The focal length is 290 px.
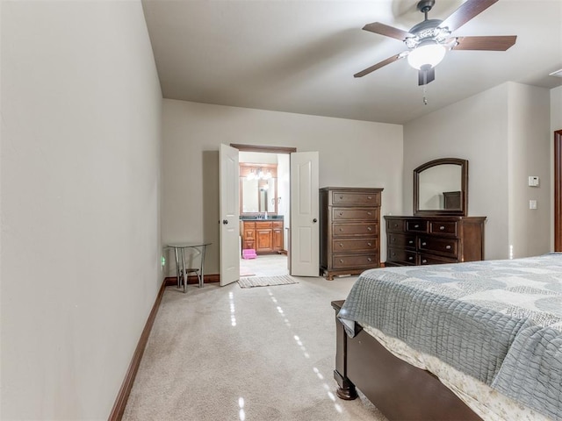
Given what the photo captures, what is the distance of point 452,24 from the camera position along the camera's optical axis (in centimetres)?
194

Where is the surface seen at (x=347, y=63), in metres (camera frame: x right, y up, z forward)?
(0.70, 1.56, 3.06)

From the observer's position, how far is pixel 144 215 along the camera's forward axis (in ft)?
7.72

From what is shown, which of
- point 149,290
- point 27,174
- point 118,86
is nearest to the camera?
point 27,174

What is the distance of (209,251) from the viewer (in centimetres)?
426

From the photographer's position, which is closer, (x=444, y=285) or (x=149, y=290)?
(x=444, y=285)

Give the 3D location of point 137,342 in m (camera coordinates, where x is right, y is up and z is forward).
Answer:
(-0.98, -0.91, 1.97)

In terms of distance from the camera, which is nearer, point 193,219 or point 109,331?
point 109,331

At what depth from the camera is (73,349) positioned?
2.92 feet

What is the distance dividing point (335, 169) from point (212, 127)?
213 cm

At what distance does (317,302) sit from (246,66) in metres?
2.73

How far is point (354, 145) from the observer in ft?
16.6

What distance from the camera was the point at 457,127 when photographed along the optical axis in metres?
4.16

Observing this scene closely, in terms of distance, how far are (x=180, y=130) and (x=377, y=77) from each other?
2717 mm

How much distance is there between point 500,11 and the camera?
2.22 metres

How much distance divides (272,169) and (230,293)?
461 cm

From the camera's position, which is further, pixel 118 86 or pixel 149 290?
pixel 149 290

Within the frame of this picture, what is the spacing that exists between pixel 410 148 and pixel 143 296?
188 inches

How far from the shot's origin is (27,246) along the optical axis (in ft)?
2.12

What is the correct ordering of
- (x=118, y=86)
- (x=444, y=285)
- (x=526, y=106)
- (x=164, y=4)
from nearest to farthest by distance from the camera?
(x=444, y=285) < (x=118, y=86) < (x=164, y=4) < (x=526, y=106)

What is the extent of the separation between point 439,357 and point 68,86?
4.93ft

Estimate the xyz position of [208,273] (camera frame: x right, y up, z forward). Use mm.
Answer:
(-1072, -929, 4266)

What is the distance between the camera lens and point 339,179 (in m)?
4.97
